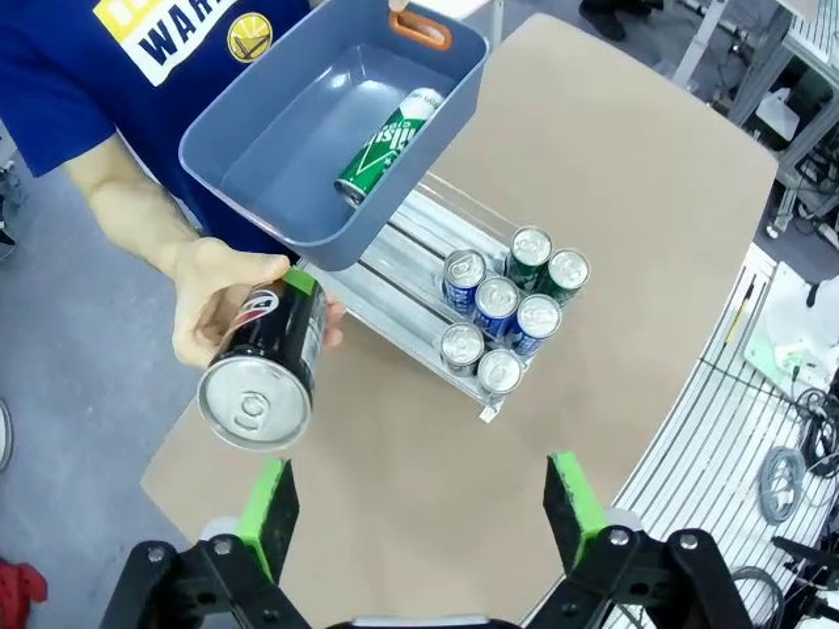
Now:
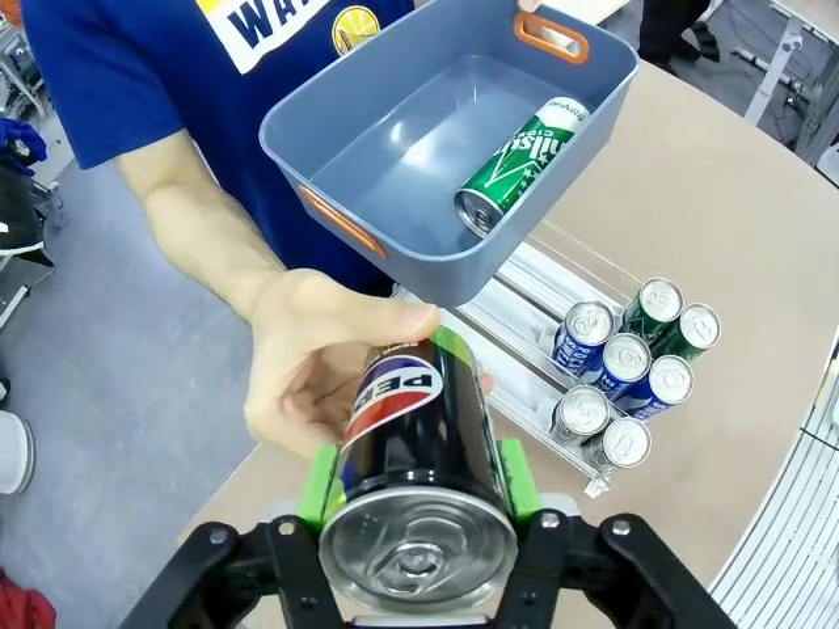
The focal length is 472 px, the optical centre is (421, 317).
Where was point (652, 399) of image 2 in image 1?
[522, 333]
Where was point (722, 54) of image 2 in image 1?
[666, 4]
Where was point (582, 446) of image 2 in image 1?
[474, 375]
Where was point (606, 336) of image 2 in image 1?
[479, 279]
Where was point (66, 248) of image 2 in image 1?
[26, 225]
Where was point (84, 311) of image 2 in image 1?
[48, 285]
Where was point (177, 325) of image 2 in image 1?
[136, 290]
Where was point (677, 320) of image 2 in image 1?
[546, 264]
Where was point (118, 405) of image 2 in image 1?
[87, 372]
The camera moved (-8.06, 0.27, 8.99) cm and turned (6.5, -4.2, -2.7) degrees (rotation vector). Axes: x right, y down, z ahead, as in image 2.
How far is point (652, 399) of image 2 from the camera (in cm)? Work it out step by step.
In image 1: (522, 333)
Lens distortion: too large to triangulate
Depth ≈ 44.2 cm
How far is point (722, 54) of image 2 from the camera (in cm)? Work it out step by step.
In image 1: (666, 4)
Lens distortion: too large to triangulate
Depth ≈ 194.6 cm
